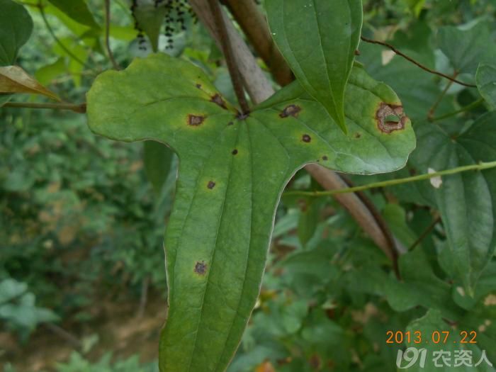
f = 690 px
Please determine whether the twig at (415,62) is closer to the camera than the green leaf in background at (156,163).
yes

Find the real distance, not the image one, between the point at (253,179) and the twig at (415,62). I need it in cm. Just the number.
6.9

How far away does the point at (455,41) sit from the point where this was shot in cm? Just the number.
23.9

